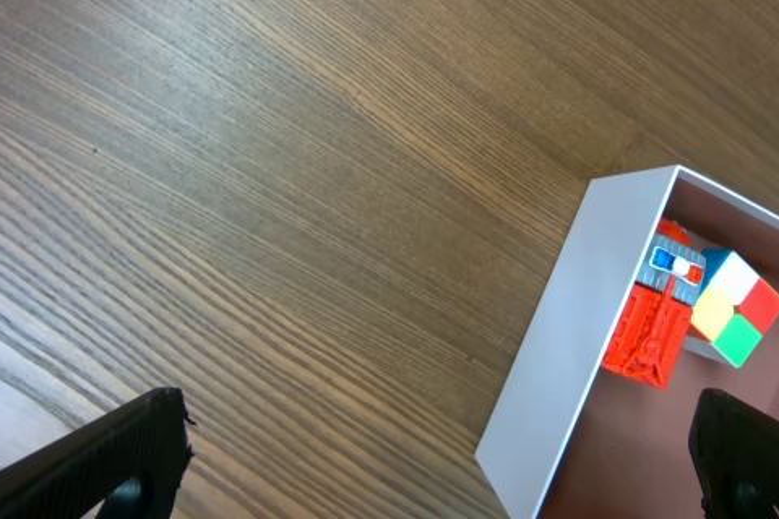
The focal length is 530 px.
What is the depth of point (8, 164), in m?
0.280
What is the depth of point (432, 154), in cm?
32.1
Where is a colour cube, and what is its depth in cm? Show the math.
Pixel: (739, 305)
Edge pixels: (716, 359), (748, 264)
Size in pixels = √((748 - 716)² + (359 - 264)²) = 100 px
Actual size ≈ 5.9 cm
Depth = focal length · actual size / size in pixels = 530 · 5.9 / 100 = 31.3 cm
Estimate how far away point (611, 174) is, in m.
0.342
